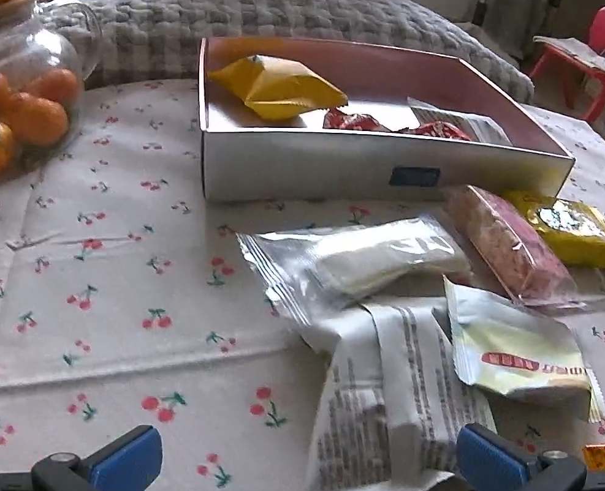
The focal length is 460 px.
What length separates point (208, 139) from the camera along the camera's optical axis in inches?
9.09

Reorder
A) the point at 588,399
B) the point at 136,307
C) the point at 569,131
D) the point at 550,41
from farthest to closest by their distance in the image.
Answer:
1. the point at 550,41
2. the point at 569,131
3. the point at 136,307
4. the point at 588,399

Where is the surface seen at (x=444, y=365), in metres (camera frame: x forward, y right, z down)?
(0.157, 0.052, 0.043)

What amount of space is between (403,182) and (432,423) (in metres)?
0.164

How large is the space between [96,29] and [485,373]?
16.71 inches

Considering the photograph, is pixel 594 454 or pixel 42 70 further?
pixel 42 70

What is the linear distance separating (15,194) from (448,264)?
0.892 feet

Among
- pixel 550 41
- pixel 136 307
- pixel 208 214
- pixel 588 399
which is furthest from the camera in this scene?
pixel 550 41

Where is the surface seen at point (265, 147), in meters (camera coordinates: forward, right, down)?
(0.241, -0.020, -0.053)

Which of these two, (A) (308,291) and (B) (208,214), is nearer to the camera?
(A) (308,291)

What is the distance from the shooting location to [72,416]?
0.156 metres

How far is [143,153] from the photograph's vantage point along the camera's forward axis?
0.301 metres

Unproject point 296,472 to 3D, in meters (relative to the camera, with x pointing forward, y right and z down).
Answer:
(0.149, -0.002, 0.081)

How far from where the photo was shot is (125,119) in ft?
1.113

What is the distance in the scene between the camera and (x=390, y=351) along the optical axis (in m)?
0.158

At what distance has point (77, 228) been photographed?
0.241m

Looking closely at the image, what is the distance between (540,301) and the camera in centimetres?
19.9

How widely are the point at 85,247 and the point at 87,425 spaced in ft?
0.355

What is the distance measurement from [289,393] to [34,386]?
4.35 inches

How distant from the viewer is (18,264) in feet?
0.708

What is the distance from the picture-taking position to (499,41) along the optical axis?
1839 millimetres

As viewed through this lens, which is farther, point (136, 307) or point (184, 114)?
point (184, 114)

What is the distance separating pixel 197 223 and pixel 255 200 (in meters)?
0.037
